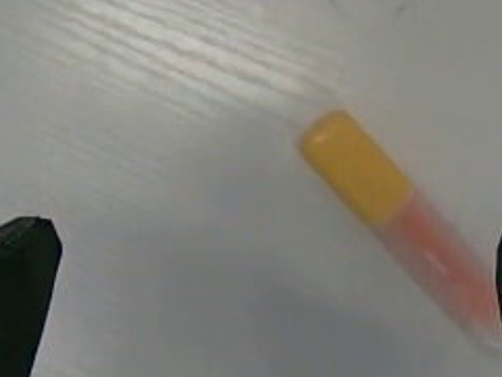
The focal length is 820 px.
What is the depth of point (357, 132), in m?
0.310
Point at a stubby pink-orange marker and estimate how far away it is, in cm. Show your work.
Pixel: (338, 148)
Endpoints: (386, 246), (430, 207)
Size in pixels = sqrt((430 - 386)^2 + (246 - 207)^2) = 59 px
Actual size ≈ 2.3 cm
Distance from the camera = focal length * actual size / size in pixels = 820 * 2.3 / 59 = 32.0 cm
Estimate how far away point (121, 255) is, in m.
0.316
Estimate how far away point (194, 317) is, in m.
0.319
